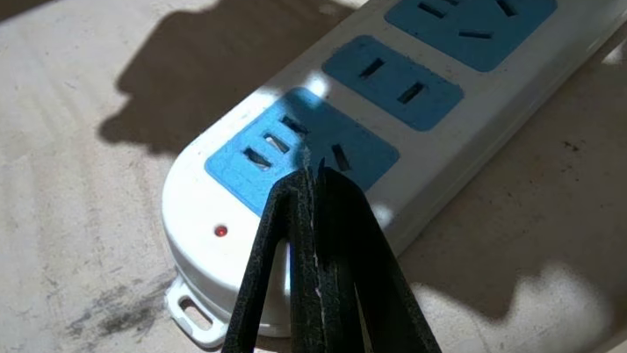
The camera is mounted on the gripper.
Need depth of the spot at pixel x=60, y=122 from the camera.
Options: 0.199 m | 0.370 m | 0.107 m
0.199 m
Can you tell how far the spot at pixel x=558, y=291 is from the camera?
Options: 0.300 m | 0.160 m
0.160 m
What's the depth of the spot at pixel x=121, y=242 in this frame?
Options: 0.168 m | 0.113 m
0.168 m
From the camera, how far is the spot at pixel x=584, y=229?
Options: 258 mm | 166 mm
166 mm
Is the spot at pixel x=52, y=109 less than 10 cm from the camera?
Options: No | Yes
No
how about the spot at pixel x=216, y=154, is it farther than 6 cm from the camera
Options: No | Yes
Yes
